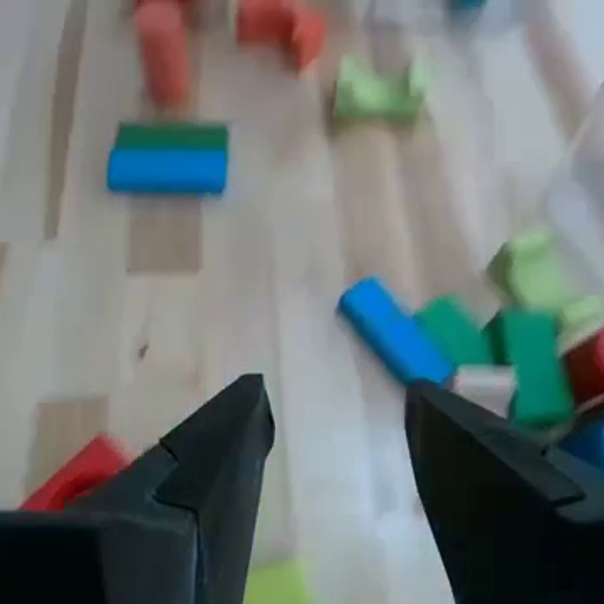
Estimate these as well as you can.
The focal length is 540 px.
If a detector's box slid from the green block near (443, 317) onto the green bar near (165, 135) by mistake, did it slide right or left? left
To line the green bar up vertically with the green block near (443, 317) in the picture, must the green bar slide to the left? no
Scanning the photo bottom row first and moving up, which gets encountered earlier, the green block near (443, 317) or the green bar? the green block
